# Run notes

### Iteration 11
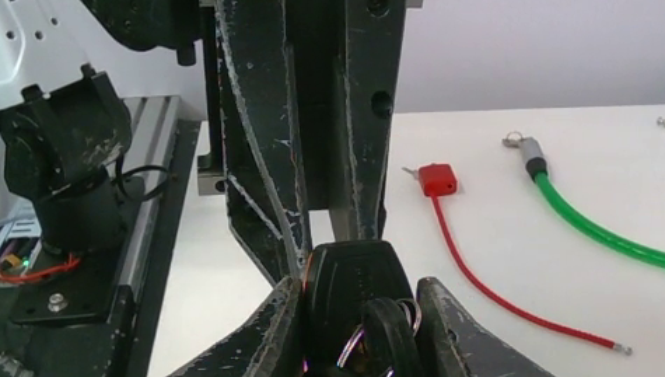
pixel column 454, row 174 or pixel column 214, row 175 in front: pixel column 214, row 175
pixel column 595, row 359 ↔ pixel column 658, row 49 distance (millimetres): 572
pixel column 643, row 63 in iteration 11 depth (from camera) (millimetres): 822

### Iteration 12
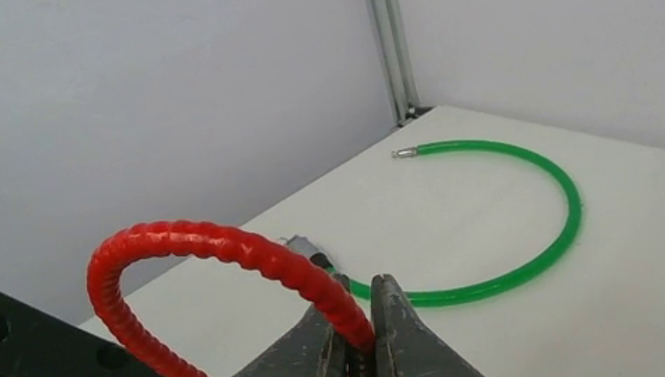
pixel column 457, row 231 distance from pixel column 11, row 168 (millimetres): 450
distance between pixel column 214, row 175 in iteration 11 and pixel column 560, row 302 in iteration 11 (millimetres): 326

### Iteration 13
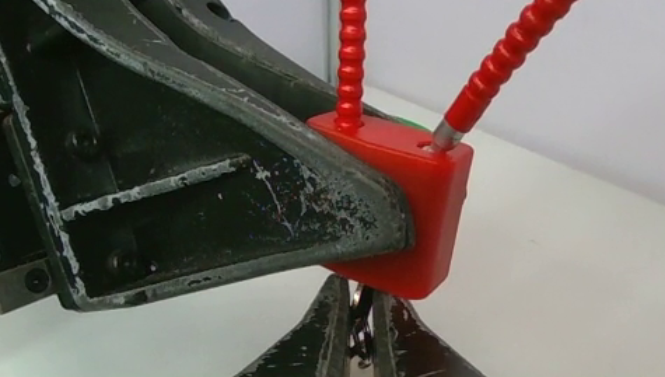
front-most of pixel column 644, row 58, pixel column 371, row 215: pixel column 371, row 215
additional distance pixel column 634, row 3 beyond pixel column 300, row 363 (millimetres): 545
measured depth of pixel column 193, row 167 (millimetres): 131
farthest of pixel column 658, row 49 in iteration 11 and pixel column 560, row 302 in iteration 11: pixel column 658, row 49 in iteration 11
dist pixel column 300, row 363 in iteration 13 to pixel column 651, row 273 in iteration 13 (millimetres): 556
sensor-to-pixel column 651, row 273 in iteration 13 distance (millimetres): 549
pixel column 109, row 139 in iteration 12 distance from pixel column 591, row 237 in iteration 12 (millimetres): 507
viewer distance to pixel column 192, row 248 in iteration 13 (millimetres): 137
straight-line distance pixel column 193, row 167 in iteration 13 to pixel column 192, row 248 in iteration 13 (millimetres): 19
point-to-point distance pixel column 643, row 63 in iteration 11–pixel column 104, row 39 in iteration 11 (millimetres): 711
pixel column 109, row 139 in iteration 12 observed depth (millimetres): 676
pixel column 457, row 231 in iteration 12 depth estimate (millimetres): 585
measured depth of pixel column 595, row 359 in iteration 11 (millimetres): 414
